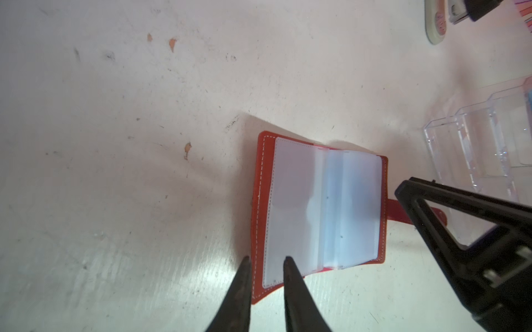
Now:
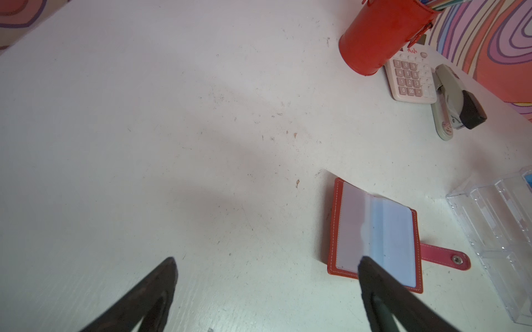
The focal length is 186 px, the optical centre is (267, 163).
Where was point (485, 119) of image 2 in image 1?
[499, 2]
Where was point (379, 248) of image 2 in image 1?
[335, 225]
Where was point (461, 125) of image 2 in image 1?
[463, 16]
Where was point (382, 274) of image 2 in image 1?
on the gripper
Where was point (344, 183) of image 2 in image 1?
[277, 139]
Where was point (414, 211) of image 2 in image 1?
[385, 158]
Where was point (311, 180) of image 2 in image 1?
[218, 139]
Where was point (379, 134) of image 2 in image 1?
[345, 36]
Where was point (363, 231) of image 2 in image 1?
[312, 209]
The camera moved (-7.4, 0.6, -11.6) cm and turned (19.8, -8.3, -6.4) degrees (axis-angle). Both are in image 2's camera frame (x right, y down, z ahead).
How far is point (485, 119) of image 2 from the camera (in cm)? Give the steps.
In image 1: (499, 2)
Lens distortion: small, but non-square pixels can throw off triangulation
Estimated depth ≈ 31.7 cm
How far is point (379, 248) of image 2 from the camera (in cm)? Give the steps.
In image 1: (335, 225)
Lens distortion: small, but non-square pixels can throw off triangulation
Estimated depth ≈ 24.2 cm
